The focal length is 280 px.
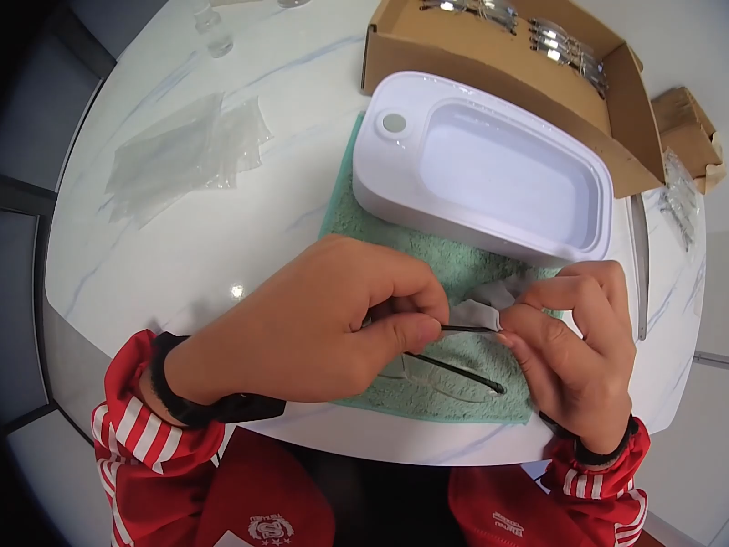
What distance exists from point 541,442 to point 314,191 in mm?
356

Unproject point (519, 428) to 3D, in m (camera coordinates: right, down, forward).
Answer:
(0.158, 0.167, 0.230)

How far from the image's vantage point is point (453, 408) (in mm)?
227

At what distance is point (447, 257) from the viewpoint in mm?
227

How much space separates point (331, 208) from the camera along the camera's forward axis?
22.5 centimetres

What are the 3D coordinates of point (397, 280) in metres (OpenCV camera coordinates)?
(0.016, 0.003, 0.136)

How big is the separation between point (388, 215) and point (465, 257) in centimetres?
7.5

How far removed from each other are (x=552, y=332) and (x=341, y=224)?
6.76 inches

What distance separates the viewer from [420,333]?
15.0cm

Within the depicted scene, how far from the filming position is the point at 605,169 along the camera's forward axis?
158mm

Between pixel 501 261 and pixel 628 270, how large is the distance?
217 millimetres

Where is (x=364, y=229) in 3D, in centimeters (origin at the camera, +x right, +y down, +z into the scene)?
(-0.1, -3.6, 22.6)

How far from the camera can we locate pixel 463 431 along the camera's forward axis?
0.748 ft

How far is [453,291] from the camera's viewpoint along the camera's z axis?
22.5cm

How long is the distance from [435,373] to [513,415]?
0.338 feet

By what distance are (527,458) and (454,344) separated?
188 mm

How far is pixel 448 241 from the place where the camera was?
8.89 inches

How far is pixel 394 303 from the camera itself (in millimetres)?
169
